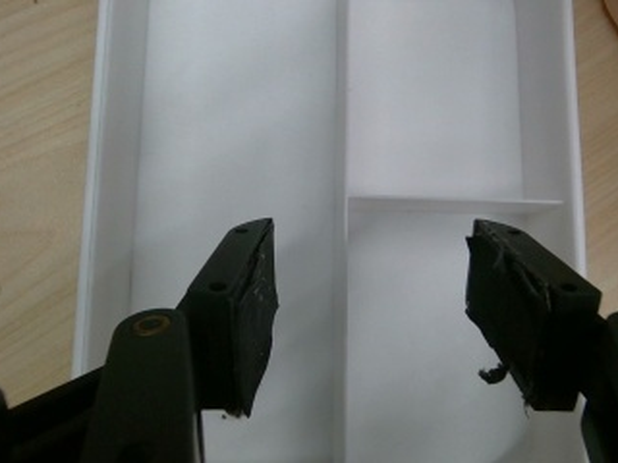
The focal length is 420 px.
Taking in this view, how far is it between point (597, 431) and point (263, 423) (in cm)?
11.3

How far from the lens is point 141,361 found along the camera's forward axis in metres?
0.06

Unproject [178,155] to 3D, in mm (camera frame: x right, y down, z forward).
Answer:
(-48, -29, 160)

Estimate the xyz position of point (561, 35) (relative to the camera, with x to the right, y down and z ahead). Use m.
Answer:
(0.097, -0.075, 0.153)

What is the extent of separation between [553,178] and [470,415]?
9.3 centimetres

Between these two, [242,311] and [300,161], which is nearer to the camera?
[242,311]

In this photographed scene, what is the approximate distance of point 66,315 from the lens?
153 mm

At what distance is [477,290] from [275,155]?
3.71 inches

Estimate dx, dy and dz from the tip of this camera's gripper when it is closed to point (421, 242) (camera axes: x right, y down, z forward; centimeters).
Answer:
(2.6, -0.3, 4.7)

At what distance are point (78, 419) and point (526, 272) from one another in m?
0.08

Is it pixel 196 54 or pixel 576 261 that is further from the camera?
pixel 196 54

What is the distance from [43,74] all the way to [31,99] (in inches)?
0.41

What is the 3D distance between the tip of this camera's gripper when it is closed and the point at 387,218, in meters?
0.05

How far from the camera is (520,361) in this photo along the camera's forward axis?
0.258ft

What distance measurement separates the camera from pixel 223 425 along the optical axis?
151mm

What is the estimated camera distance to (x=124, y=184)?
150 mm

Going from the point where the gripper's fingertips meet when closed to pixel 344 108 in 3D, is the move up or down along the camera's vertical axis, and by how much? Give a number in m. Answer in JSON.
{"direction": "up", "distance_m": 0.053}

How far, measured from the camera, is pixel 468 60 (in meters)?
0.17

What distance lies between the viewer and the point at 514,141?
164 millimetres

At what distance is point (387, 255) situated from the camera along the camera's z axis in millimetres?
158

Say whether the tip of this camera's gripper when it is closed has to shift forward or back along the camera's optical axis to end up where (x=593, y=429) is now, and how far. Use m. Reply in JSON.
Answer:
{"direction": "back", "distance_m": 0.047}

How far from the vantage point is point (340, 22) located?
0.546 feet

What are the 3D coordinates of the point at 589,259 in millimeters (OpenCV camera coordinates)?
(113, 11, 160)

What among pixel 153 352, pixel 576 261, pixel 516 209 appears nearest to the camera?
pixel 153 352

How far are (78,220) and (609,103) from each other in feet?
0.71

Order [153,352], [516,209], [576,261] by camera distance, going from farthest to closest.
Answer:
[516,209] → [576,261] → [153,352]
